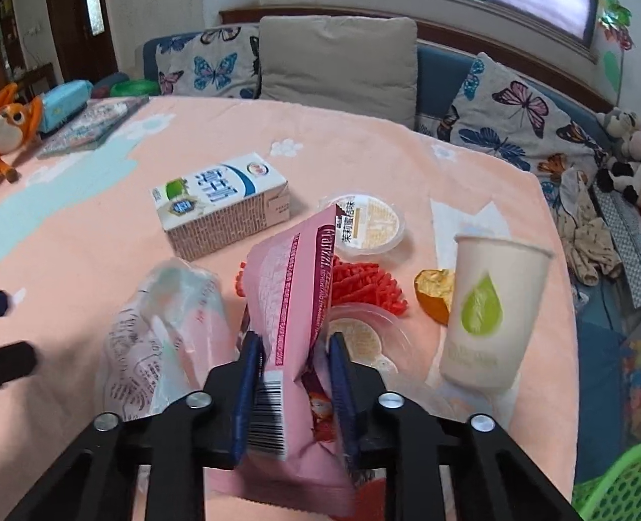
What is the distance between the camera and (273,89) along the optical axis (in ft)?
3.42

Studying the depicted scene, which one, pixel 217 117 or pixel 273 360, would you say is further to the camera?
pixel 217 117

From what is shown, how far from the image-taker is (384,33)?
803 millimetres

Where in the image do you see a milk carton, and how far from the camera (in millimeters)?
(221, 203), 225 millimeters

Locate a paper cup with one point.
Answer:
[490, 311]

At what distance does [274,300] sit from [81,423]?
0.17 metres

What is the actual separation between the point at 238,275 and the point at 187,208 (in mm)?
66

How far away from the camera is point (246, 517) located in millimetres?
123

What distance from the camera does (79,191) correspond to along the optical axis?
1.009ft

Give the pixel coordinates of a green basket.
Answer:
(628, 497)

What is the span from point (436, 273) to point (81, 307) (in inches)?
11.38

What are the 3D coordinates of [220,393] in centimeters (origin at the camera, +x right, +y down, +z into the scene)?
(-2.8, 3.8, 8.0)

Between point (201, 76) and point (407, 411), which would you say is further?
point (201, 76)

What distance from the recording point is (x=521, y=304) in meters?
0.14

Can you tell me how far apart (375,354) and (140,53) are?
1.80m

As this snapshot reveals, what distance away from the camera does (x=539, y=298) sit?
0.460ft

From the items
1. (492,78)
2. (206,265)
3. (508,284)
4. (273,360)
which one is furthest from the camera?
(492,78)

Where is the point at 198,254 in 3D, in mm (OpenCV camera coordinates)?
(-98, -5, 237)

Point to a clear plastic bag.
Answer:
(163,331)

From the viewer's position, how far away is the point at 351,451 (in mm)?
65

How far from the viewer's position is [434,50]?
0.85 m

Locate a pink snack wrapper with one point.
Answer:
[291,311]

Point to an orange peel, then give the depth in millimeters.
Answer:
(434,293), 208 millimeters
